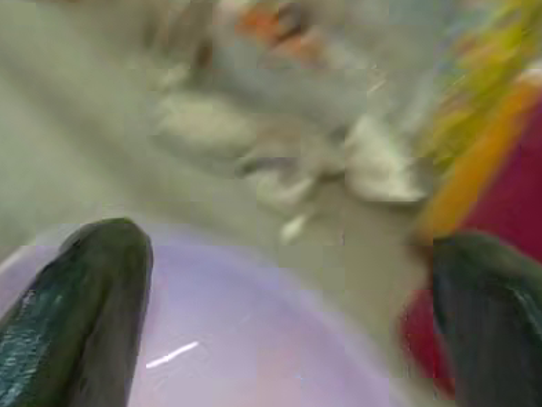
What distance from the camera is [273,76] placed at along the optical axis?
530mm

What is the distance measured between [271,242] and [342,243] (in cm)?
6.5

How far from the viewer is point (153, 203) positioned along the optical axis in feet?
1.167

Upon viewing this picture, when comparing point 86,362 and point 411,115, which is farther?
point 411,115

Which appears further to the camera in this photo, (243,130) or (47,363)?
(243,130)

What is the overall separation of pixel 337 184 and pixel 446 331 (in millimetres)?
403

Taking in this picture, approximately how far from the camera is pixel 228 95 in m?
0.512

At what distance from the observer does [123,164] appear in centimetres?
38.2

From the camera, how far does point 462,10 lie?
592mm

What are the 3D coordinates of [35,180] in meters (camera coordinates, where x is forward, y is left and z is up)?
(0.326, 0.139, 0.014)

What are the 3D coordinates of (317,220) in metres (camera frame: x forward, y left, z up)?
(0.425, -0.035, -0.012)

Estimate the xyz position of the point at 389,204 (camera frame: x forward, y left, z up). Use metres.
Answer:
(0.501, -0.105, 0.000)

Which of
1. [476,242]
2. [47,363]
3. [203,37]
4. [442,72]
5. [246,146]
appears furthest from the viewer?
[442,72]

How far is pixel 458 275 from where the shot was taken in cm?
9.0

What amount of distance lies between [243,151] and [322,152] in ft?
0.286

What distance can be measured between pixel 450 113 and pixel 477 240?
52.9 cm

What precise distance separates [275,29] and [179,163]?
0.280 metres

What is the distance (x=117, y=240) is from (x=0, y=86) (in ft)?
1.235

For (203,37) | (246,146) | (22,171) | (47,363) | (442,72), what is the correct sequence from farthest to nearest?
(442,72)
(203,37)
(246,146)
(22,171)
(47,363)

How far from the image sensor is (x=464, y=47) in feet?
1.899

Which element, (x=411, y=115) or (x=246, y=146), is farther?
(x=411, y=115)

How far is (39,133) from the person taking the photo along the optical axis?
14.73 inches

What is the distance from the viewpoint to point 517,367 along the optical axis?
0.232ft
